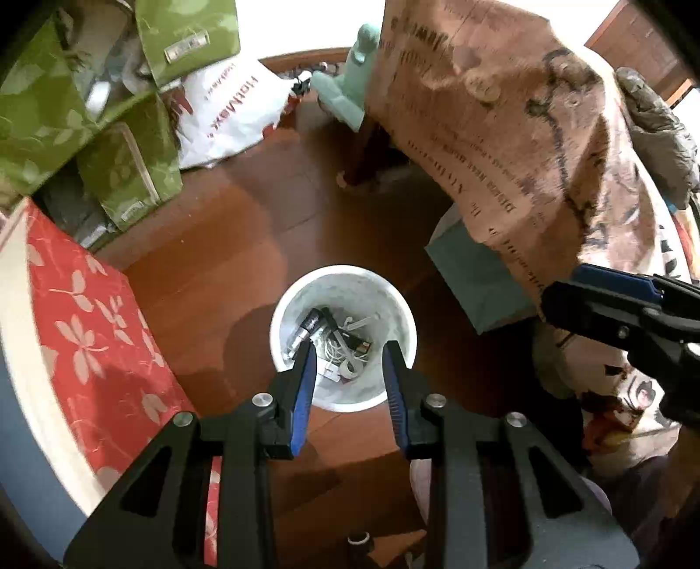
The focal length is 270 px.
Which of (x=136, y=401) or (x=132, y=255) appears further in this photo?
(x=132, y=255)

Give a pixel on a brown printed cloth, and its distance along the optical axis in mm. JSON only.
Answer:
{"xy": [516, 144], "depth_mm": 207}

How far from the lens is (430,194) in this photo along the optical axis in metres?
0.664

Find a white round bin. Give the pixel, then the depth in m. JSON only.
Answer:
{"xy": [344, 284], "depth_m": 0.381}

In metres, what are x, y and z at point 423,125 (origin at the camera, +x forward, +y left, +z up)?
(0.300, -0.095, 0.205)

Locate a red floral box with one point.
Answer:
[83,332]

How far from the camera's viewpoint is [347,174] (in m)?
0.585

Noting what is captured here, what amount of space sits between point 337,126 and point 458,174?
0.520 metres

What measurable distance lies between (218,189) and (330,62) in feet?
2.300

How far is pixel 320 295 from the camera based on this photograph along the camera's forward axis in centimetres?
42.2

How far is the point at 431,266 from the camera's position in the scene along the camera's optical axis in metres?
0.597

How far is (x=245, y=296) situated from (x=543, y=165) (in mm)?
501

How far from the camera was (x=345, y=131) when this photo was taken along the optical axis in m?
0.671

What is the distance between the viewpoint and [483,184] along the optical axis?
0.819ft

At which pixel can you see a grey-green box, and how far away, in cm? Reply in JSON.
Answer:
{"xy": [477, 280], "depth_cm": 51.1}

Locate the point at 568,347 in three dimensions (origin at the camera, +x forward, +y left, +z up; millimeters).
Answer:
(257, -284, -84)

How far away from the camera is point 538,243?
0.778 ft

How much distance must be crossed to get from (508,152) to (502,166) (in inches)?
0.71

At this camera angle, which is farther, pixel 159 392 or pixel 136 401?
pixel 159 392

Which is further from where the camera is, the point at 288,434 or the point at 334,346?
the point at 334,346

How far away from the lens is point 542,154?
0.179 meters
